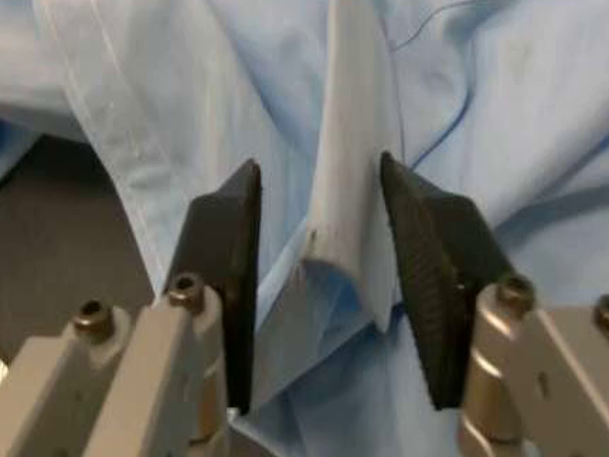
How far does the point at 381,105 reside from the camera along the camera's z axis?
16.3cm

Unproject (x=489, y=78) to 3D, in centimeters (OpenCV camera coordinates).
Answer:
(7.2, -4.4, 18.2)

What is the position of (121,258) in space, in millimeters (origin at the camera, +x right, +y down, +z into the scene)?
(-106, 13, 262)

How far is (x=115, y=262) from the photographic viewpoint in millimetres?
262

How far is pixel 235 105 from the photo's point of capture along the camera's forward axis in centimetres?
17.3

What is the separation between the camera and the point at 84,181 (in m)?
0.276

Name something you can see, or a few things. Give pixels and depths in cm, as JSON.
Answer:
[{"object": "light blue shirt", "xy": [186, 43], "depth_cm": 17.4}]

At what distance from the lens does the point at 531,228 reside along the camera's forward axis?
0.180 m

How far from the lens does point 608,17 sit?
172 mm

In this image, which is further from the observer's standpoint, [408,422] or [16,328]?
[16,328]

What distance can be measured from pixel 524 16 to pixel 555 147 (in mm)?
44

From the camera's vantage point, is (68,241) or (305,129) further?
(68,241)

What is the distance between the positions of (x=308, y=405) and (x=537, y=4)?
147mm

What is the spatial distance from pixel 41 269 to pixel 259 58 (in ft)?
0.589

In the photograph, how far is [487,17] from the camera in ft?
0.612

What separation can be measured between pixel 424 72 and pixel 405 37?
0.045 ft

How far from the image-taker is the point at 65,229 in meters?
0.273
